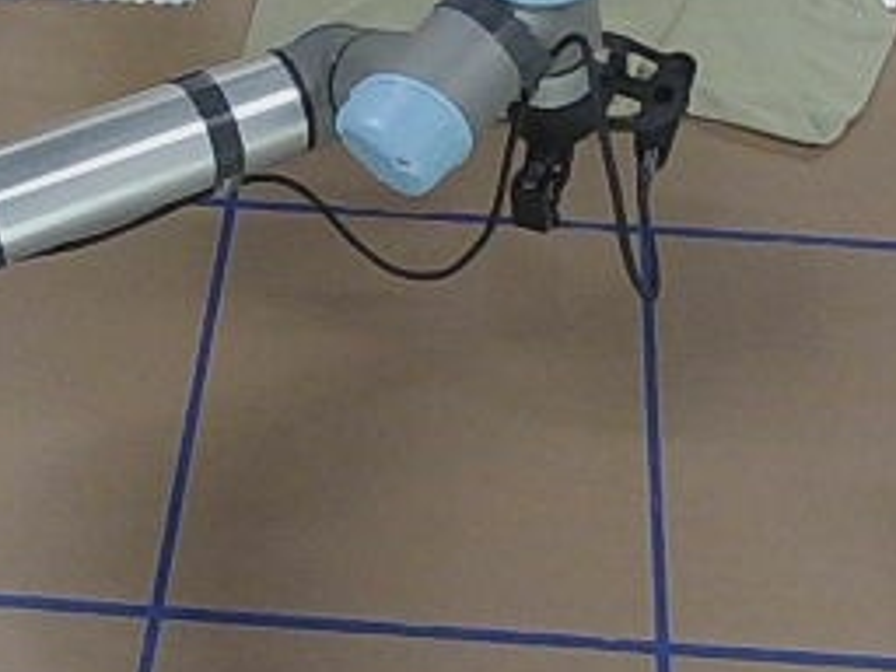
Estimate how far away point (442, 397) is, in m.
1.127
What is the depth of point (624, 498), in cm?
107.3
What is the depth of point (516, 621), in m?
1.017
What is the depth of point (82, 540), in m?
1.055
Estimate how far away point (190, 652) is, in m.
1.001
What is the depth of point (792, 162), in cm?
128.4
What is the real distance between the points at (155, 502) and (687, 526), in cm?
43.9
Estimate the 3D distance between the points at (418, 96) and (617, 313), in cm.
48.8
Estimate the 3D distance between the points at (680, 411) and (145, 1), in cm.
72.0
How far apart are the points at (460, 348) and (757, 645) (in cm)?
34.9
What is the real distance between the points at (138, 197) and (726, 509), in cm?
55.9
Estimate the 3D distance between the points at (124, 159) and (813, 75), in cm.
81.4
